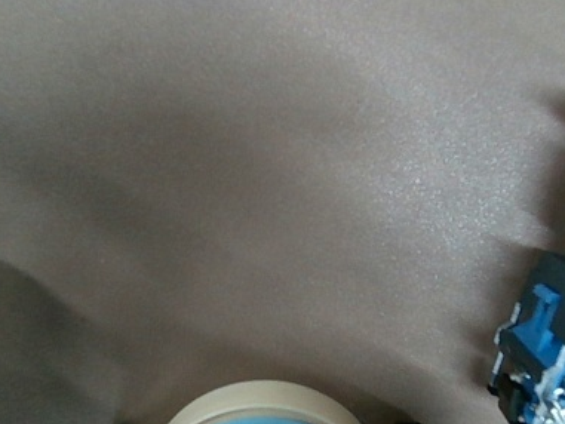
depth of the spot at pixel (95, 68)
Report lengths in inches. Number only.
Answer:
5.3
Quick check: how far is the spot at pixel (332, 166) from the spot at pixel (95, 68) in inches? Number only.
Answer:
2.3
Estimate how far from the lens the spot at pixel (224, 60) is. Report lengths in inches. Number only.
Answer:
5.3
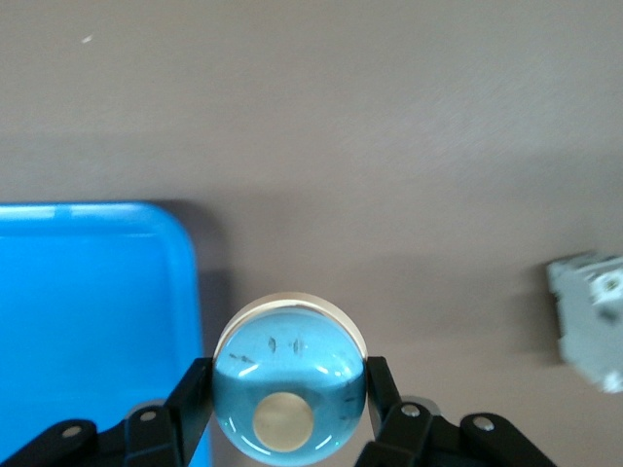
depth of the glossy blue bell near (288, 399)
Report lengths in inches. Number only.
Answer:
4.8
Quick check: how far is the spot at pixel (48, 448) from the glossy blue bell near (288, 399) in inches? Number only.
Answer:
2.6
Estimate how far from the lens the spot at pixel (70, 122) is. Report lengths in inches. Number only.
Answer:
9.7
